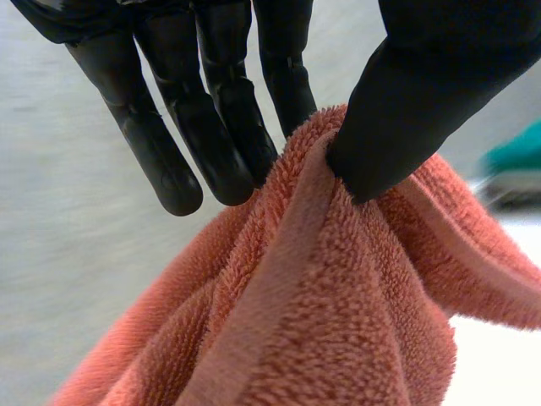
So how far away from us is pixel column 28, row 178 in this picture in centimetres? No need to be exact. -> 51
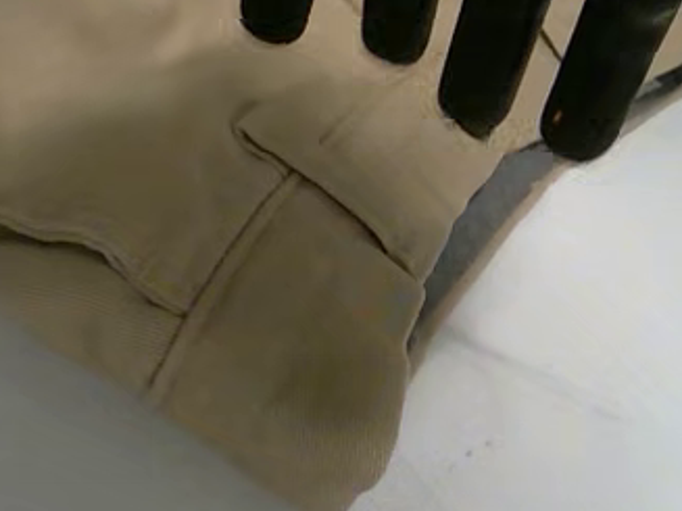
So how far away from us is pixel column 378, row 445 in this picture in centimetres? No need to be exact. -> 16
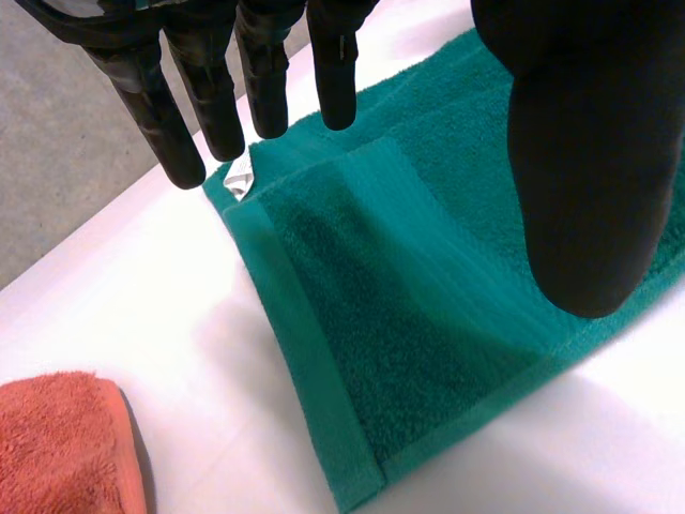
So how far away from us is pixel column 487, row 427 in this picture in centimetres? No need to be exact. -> 14
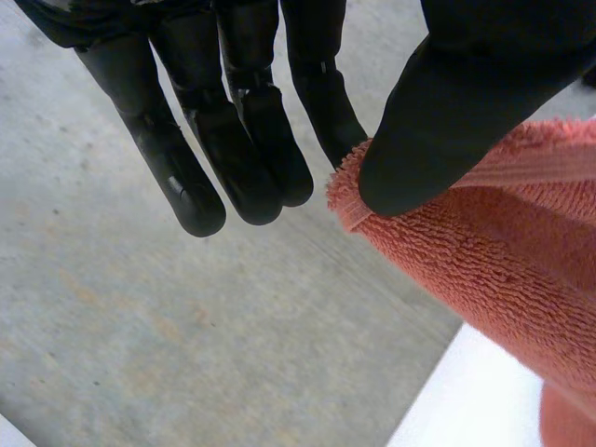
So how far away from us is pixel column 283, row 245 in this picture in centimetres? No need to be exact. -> 71
